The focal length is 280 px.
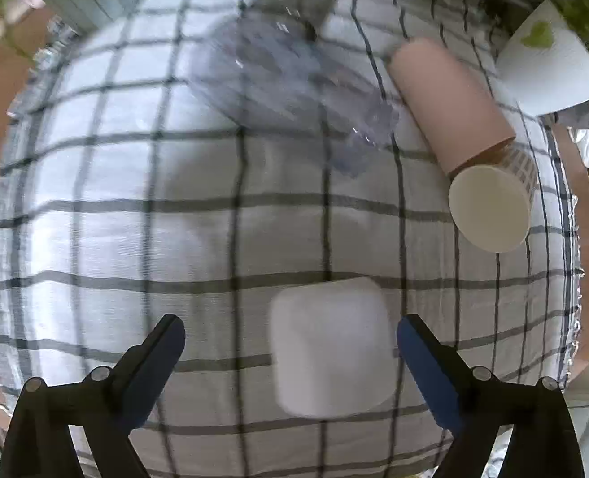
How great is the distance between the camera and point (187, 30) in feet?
0.605

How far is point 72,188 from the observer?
0.155 meters

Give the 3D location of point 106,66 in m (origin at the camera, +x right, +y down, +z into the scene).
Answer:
(-0.169, -0.156, 0.168)

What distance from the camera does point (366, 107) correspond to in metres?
0.135

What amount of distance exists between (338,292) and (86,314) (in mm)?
180

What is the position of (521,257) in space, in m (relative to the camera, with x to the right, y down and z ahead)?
(0.238, 0.019, 0.217)

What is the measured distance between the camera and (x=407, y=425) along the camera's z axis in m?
0.179

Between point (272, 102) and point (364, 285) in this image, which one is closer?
point (272, 102)

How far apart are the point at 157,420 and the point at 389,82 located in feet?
1.098

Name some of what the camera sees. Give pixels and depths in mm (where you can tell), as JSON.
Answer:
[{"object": "pink-brown cup", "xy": [447, 92], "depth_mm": 158}, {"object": "white patterned cup", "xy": [496, 204], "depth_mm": 162}, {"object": "checked cloth", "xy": [159, 213], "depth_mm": 166}, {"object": "clear plastic cup", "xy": [276, 79]}]

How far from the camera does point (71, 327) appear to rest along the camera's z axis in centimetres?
14.5

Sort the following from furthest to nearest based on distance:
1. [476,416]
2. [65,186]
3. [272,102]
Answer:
[65,186] → [272,102] → [476,416]

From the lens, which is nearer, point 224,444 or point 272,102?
point 272,102

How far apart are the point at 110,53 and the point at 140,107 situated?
0.090 metres

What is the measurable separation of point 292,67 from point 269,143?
0.217 ft

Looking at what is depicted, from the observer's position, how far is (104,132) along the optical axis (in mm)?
164

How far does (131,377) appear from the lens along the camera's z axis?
62 mm

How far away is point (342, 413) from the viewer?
0.172 meters
